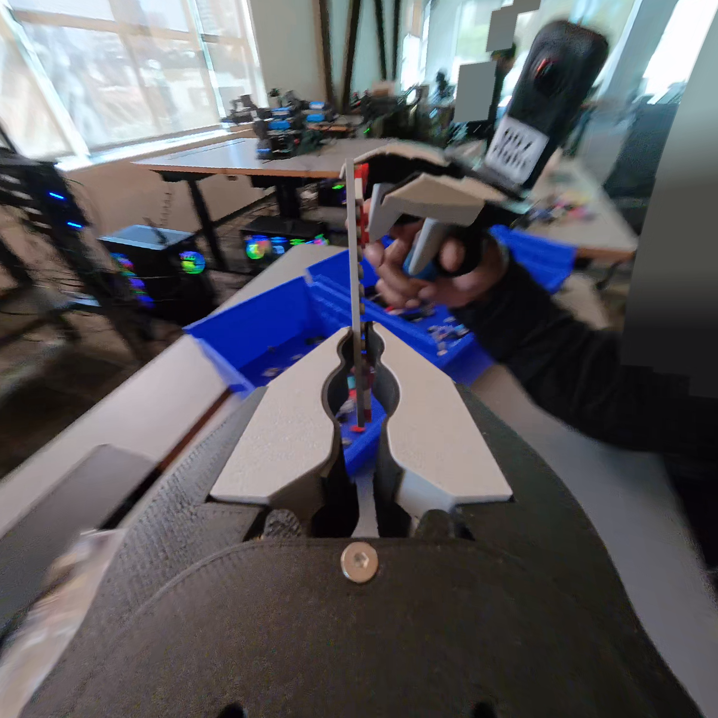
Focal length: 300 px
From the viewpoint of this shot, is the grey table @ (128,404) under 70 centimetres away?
Yes
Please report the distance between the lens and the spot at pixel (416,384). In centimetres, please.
10
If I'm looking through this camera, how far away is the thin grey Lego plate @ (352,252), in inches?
5
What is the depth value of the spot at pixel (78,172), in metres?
2.05
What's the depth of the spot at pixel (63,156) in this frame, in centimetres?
202
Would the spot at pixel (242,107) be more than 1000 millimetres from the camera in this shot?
Yes
